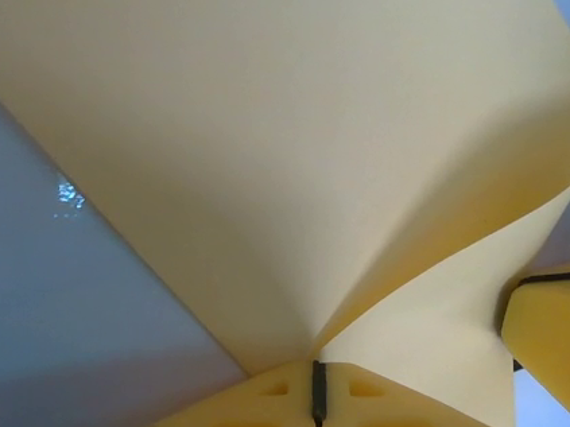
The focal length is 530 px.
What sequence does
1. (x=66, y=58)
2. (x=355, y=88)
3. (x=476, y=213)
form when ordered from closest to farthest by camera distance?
1. (x=66, y=58)
2. (x=355, y=88)
3. (x=476, y=213)

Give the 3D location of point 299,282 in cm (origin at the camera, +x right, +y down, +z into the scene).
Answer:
(0.3, 1.2, 9.2)

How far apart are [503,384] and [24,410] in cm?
10.3

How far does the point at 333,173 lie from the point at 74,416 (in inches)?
2.12

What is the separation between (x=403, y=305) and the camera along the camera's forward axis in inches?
4.12

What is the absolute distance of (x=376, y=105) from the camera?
0.312ft

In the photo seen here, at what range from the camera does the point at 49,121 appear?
0.226 feet

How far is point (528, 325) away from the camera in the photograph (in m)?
0.115

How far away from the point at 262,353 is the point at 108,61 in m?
0.051

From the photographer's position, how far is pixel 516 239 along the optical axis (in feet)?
0.402

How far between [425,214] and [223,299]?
0.044 m

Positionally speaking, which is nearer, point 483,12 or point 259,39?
point 259,39

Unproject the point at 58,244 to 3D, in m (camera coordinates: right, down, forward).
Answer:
(-0.030, 0.004, 0.072)

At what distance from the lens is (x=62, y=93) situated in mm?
69

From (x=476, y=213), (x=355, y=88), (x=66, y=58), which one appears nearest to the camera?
(x=66, y=58)

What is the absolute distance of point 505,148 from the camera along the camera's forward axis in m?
0.116

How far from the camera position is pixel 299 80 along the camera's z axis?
0.086 m

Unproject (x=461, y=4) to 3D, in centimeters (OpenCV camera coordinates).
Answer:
(3.6, -4.2, 10.5)

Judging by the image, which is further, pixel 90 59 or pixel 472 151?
pixel 472 151

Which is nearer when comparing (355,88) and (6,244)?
(6,244)

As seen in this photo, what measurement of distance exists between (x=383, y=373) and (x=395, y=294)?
0.053ft

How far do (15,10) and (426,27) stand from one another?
0.231ft

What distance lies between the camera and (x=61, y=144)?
70mm
